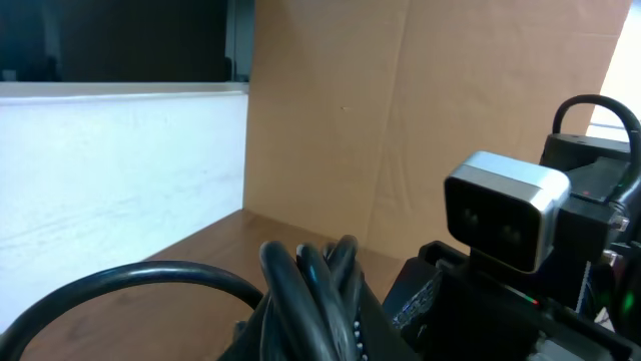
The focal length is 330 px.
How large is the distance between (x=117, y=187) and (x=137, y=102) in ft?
0.567

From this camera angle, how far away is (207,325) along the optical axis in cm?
58.4

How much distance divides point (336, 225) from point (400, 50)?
1.599 feet

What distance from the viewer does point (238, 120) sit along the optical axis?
948 millimetres

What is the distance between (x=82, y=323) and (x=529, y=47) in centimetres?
100.2

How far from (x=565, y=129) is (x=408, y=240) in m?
0.429

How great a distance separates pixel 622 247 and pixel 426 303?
0.384 ft

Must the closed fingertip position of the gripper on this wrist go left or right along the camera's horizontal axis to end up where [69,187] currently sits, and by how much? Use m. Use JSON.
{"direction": "left", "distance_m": 0.442}

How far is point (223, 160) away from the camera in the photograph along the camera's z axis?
36.41 inches

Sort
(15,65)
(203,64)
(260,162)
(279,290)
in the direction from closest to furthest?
(279,290) < (15,65) < (203,64) < (260,162)

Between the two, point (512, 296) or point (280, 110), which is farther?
point (280, 110)

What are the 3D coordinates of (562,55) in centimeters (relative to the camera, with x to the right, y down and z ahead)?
(49.0, -25.6, 65.8)

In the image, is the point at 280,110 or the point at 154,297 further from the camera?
the point at 280,110

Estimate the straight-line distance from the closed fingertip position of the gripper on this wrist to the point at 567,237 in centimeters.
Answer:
10.1

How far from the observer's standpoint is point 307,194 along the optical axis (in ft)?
3.110

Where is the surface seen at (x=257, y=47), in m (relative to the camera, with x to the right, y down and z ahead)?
(-0.182, -0.374, 0.911)

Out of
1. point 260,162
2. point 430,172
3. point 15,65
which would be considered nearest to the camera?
point 15,65

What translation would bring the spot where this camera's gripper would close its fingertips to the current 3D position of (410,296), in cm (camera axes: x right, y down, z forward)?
(4.4, 2.3, 6.3)

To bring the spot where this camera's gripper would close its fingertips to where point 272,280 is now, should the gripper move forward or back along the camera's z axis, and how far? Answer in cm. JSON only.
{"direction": "back", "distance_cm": 2.1}

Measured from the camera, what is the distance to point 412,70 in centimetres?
76.7

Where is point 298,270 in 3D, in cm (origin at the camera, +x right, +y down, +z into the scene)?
(-0.6, 2.2, 7.9)

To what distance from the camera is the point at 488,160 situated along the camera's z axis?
145mm

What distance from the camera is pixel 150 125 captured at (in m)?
0.684

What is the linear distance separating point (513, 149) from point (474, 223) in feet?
2.220

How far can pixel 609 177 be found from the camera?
0.149 meters

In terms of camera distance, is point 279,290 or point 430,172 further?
point 430,172

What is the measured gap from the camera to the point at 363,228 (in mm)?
902
